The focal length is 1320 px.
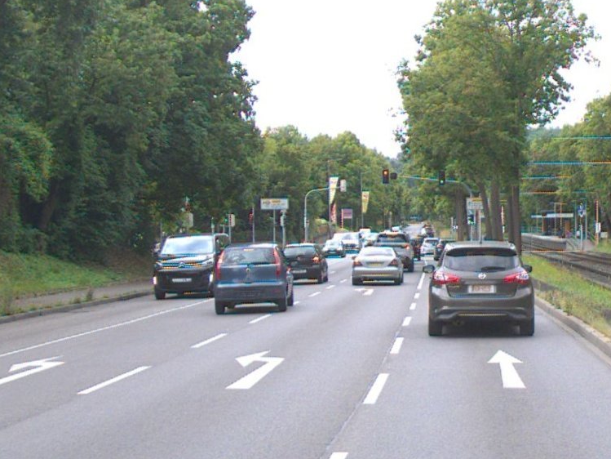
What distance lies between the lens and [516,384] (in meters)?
14.3

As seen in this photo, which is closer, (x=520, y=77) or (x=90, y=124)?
(x=90, y=124)

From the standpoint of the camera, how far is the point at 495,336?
21578mm

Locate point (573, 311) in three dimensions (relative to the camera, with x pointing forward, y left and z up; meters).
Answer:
(24.88, -5.10, -1.50)

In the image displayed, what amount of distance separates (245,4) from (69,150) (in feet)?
53.2

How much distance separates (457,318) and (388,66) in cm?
4507

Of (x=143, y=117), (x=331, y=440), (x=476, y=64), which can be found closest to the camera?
(x=331, y=440)

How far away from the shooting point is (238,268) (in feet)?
95.5

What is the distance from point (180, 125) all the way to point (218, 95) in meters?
4.63

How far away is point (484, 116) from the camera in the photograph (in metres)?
65.1

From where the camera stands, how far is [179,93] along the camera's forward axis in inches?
2172

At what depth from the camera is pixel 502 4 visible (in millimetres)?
64100

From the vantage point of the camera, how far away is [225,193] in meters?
65.9

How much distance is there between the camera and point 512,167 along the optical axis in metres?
64.0

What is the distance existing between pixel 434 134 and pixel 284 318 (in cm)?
3938

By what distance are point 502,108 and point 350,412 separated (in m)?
52.4

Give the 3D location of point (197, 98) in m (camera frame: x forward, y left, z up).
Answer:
(58.21, 4.54, 5.38)

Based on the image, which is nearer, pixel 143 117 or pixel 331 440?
pixel 331 440

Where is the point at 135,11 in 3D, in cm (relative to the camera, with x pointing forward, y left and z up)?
(6354, 783, 969)

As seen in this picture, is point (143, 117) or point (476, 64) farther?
point (476, 64)

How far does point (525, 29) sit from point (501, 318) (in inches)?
1763

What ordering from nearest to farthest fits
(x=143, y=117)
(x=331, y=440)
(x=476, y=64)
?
(x=331, y=440), (x=143, y=117), (x=476, y=64)

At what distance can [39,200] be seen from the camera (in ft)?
154
